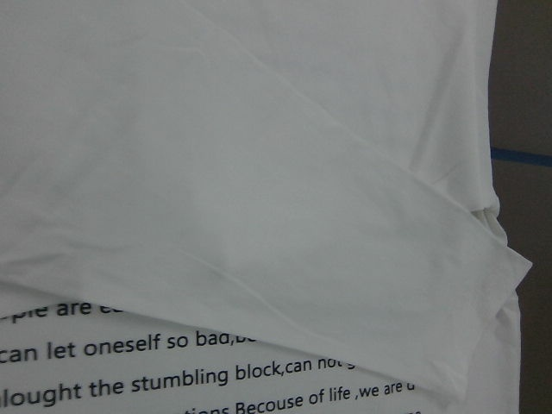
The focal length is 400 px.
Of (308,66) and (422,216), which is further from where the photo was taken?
(422,216)

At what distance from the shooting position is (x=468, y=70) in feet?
1.111

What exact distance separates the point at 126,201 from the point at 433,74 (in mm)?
254

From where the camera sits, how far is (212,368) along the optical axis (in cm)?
24.1

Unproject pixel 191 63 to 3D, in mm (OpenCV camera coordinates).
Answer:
(-52, -90, 248)

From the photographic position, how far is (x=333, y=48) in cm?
28.8

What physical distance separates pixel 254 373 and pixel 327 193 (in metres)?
0.126

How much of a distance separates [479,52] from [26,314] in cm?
38.5

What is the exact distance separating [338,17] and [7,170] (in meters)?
0.236

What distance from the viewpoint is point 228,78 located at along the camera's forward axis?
10.11 inches

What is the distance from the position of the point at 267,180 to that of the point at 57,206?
0.401 ft

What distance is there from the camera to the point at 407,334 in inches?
11.57

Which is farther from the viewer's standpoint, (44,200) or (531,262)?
(531,262)

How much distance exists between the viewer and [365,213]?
28.7 centimetres

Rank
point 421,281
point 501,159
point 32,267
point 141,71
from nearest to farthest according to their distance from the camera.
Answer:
point 32,267, point 141,71, point 421,281, point 501,159

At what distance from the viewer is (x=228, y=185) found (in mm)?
252

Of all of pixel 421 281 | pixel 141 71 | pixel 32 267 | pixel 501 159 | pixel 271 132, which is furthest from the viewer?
pixel 501 159

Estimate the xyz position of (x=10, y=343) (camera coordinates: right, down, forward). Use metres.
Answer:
(-0.135, 0.069, 0.203)

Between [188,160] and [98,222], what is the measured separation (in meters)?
0.062

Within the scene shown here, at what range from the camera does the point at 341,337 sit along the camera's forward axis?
273 millimetres

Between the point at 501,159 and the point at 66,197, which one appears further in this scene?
the point at 501,159

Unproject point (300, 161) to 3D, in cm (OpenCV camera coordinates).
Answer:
(1.6, -3.2, 27.2)

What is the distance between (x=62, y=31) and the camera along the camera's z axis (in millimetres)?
222
